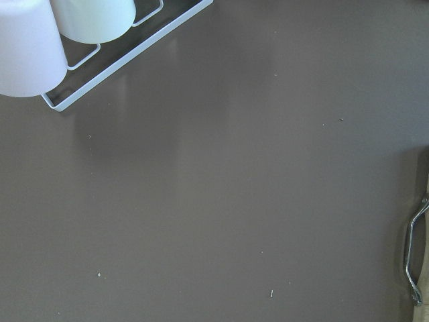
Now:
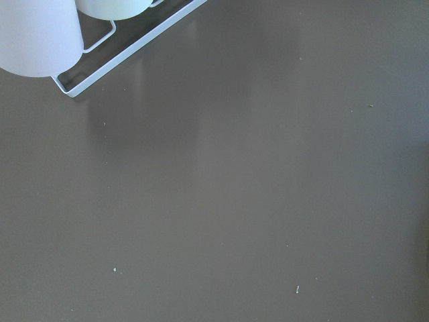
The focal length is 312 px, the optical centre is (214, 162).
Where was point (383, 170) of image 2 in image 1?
[352, 180]
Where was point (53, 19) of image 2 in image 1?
[36, 45]
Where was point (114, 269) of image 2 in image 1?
[99, 274]
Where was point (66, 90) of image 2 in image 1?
[54, 105]
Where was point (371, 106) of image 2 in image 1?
[342, 119]
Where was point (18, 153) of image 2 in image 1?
[8, 164]
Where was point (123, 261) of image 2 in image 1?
[107, 267]
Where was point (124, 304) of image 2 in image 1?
[107, 308]
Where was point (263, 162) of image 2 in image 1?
[240, 172]
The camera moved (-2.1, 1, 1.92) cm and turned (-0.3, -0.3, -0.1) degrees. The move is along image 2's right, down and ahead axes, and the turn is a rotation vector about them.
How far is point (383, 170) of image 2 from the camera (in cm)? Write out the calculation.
Match in image 1: (352, 180)
Lens distortion: small
Corrected for the turn = (352, 180) rotated by (0.3, 0.3, 0.1) degrees = (354, 179)
Parallax in x = 354 - 383 = -29 px
Pixels from centre = 354 - 214 = 140 px
Depth = (focal length * move right - pixels from centre * move ahead) / parallax = (312 * (-2.1) - 140 * 1.92) / (-29) = (-655.2 - 268.8) / (-29) = -924 / (-29) = 31.9 cm
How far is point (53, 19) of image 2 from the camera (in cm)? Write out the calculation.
Match in image 1: (36, 45)
Lens distortion: small
Corrected for the turn = (36, 45) rotated by (0.3, 0.3, 0.1) degrees = (38, 43)
Parallax in y = 43 - 19 = 24 px
Pixels from centre = 43 - 162 = -119 px
Depth = (focal length * move down - pixels from centre * move ahead) / parallax = (312 * 1 - (-119) * 1.92) / 24 = (312 - (-228.48)) / 24 = 540.48 / 24 = 22.5 cm
